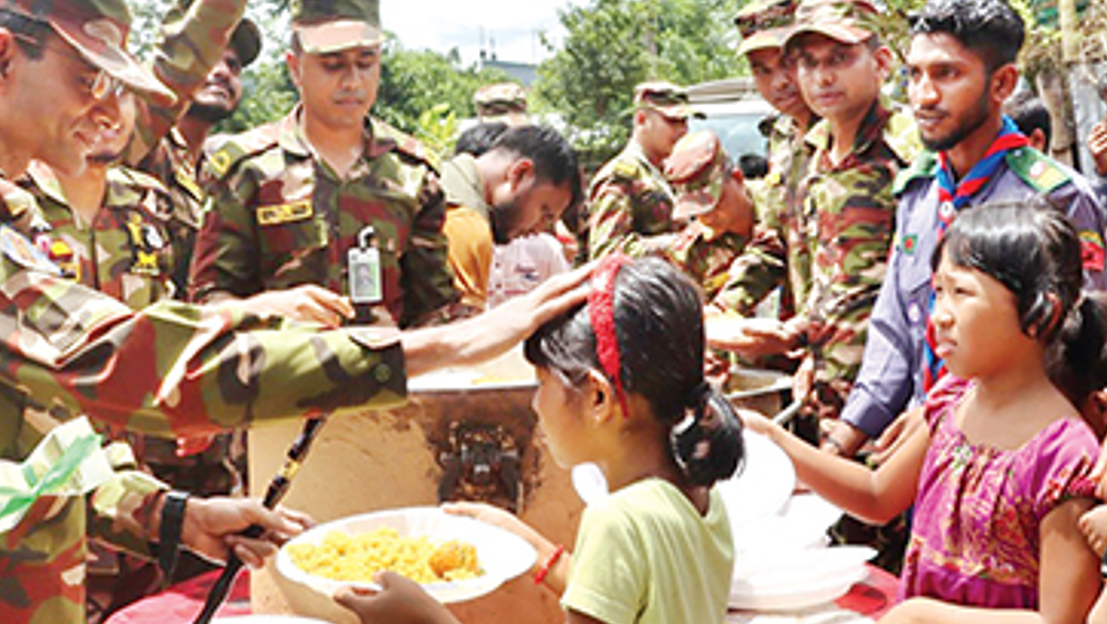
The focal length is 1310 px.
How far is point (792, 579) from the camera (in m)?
2.68
